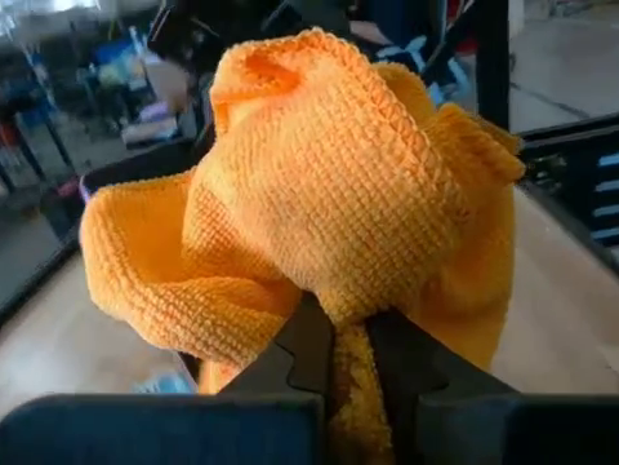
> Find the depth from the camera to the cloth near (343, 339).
It's 3.3in away.
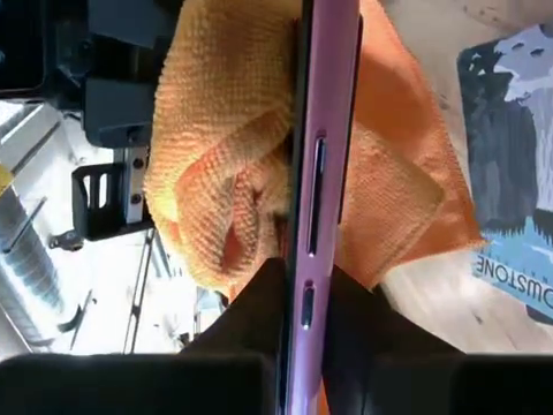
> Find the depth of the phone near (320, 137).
It's 2.8in away.
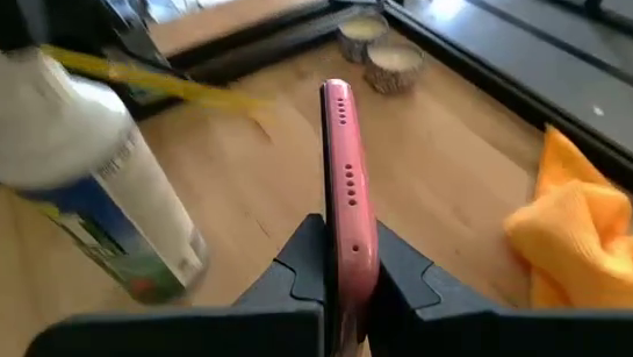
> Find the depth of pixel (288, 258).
It's 3.0in away.
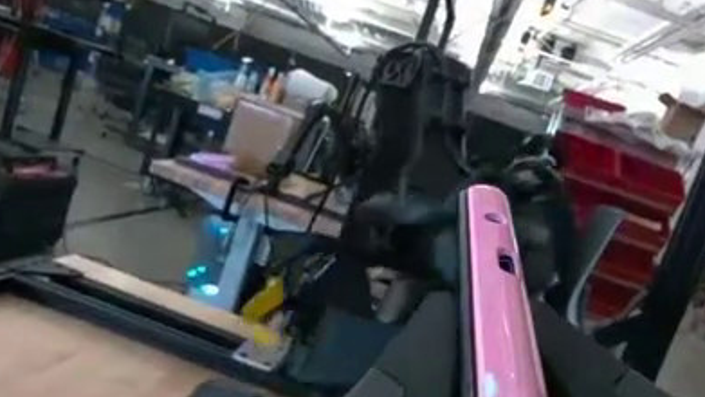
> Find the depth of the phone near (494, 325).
It's 3.1in away.
